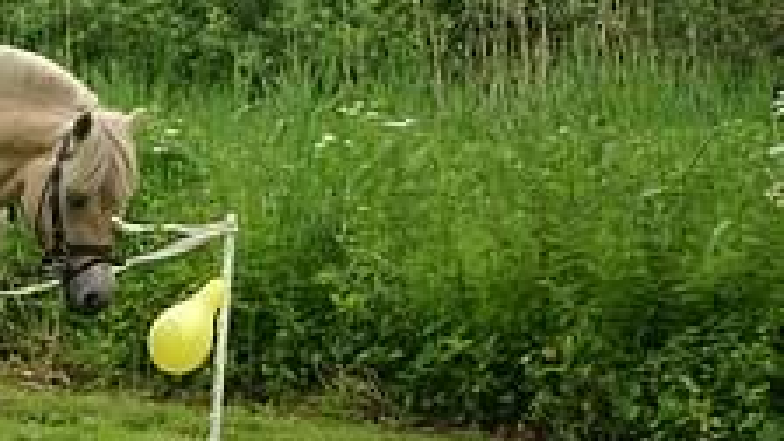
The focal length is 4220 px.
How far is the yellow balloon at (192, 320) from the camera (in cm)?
1489.4
